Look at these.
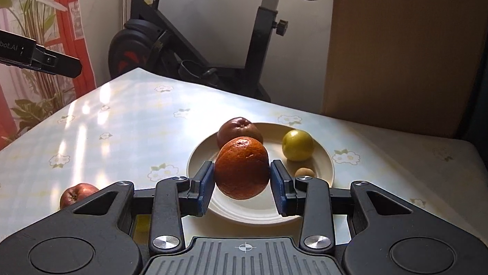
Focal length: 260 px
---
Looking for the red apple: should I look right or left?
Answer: Left.
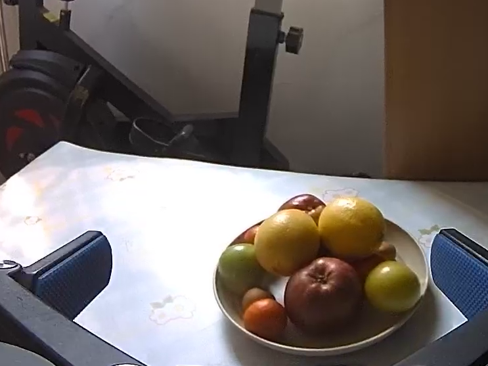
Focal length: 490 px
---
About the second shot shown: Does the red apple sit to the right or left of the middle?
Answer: Right.
